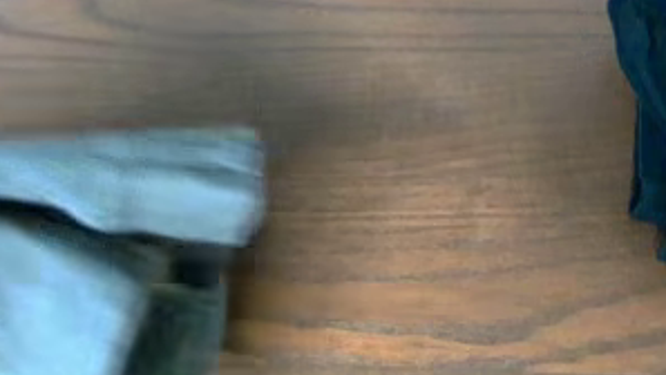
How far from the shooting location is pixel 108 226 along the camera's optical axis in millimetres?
239

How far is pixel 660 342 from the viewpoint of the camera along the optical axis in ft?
1.151

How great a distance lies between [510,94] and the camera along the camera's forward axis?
423 millimetres

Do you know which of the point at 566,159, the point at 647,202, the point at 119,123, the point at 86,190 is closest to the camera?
the point at 86,190

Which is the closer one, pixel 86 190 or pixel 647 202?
pixel 86 190

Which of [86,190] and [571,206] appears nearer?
[86,190]

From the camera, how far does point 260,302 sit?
0.402 metres

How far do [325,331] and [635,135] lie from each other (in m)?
0.201

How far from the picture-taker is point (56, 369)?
23.9 centimetres

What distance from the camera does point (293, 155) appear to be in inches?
17.16

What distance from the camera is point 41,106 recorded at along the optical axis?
48.9 cm

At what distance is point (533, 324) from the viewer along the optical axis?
36.7 cm

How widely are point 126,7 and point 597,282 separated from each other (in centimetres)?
35.3

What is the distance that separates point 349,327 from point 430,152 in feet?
0.362

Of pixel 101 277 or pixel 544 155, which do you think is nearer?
pixel 101 277

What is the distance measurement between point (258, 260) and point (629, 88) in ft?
0.758

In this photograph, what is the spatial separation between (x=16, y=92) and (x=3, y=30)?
56 millimetres

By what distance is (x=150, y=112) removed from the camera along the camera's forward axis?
469 mm

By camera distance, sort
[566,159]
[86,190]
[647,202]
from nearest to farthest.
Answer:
[86,190] → [647,202] → [566,159]

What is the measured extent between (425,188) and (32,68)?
283 mm

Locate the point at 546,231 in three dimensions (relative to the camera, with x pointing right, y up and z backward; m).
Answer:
(0.115, -0.024, -0.386)

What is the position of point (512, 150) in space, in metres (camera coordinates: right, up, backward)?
(0.102, 0.020, -0.409)

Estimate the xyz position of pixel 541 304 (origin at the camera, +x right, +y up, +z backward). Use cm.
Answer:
(10.9, -6.1, -37.1)
